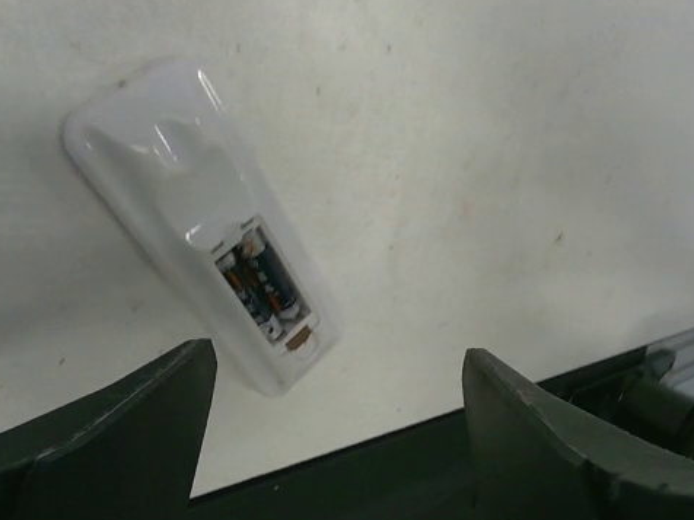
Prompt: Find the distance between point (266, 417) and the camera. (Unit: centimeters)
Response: 25.6 cm.

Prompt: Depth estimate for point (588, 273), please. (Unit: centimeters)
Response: 40.6 cm.

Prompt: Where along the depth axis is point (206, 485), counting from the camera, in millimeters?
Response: 245 mm.

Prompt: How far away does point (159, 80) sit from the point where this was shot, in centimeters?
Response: 18.5 cm.

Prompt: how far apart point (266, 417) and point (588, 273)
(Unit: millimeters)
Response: 264 mm.

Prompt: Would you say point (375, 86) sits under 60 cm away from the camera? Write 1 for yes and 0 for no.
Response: 1

